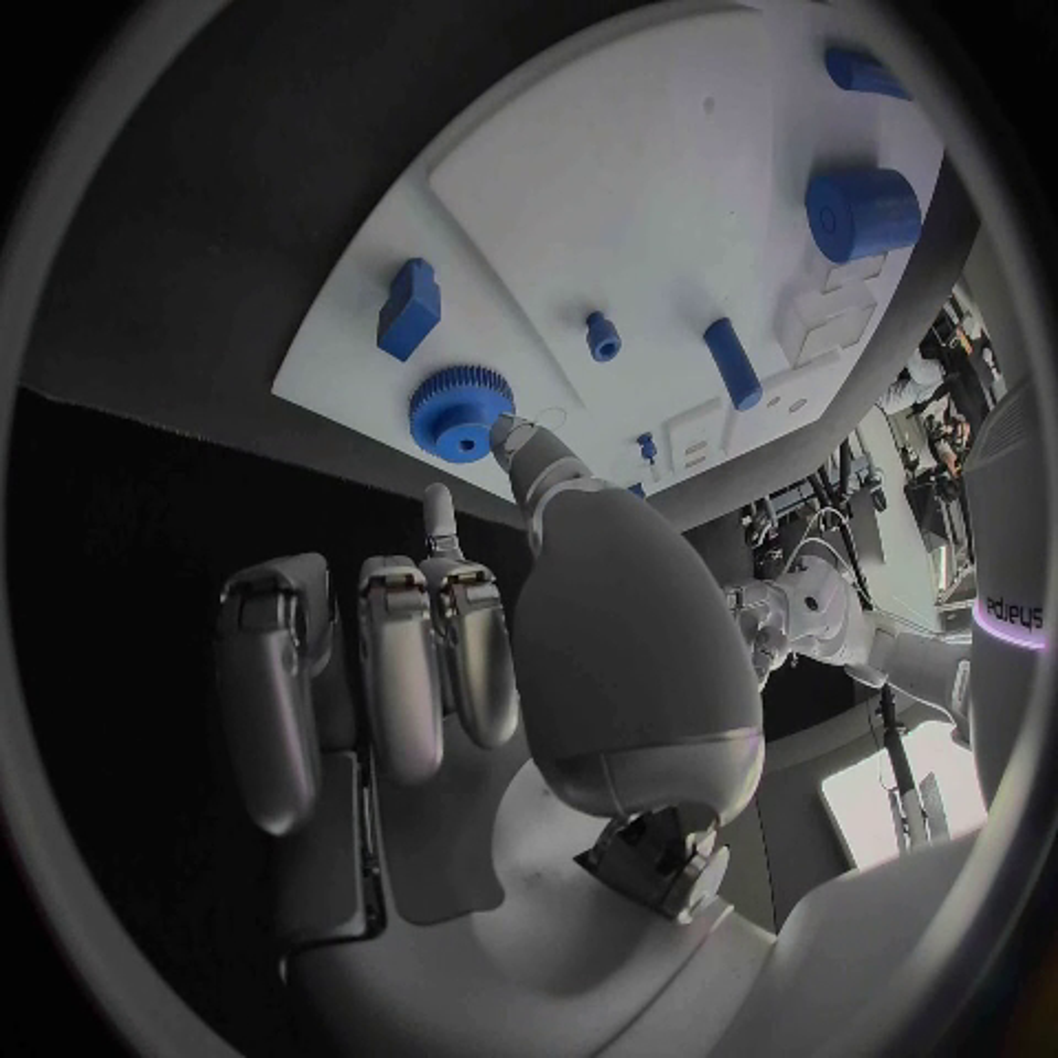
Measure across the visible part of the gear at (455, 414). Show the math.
Actual size ~ 4.5 cm
Edge pixels: (432, 455), (481, 369)
Size in pixels = sqrt((481 - 432)**2 + (455 - 369)**2) = 99 px
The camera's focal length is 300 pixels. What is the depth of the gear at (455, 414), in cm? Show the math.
Depth = focal length * actual size / size in pixels = 300 * 4.5 / 99 = 13.6 cm
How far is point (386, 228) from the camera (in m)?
0.07
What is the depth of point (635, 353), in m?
0.13
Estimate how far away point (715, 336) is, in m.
0.12
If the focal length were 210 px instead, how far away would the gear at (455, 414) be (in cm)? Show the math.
Depth = focal length * actual size / size in pixels = 210 * 4.5 / 99 = 9.5 cm
